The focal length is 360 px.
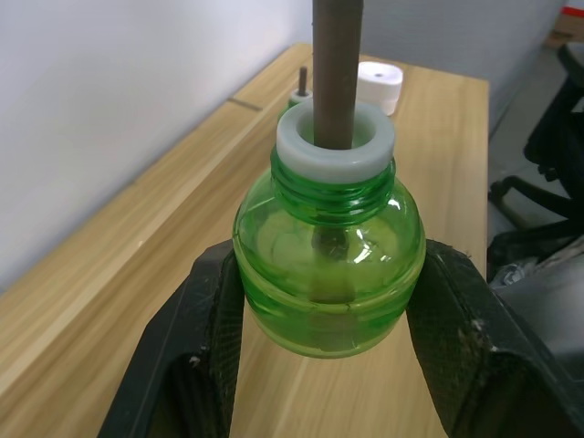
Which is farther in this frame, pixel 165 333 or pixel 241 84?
pixel 241 84

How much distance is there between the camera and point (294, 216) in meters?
0.068

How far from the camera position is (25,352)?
19.4 cm

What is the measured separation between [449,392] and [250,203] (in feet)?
0.176

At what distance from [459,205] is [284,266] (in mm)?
252

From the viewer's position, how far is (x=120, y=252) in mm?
247

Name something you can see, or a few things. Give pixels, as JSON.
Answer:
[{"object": "clear green plastic bottle", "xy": [328, 273]}]

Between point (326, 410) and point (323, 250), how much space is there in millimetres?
146

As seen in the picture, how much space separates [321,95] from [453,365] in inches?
2.13

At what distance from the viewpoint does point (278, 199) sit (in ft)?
0.227

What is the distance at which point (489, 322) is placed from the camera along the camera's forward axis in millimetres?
60

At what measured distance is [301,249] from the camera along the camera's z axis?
69 millimetres

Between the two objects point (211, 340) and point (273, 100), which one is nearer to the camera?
point (211, 340)

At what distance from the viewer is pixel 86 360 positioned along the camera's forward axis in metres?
0.195

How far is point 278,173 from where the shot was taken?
0.066 meters

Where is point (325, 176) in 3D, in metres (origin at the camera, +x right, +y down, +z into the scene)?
(0.005, -0.007, 0.060)

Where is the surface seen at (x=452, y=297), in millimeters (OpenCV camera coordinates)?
(29, 15, 66)
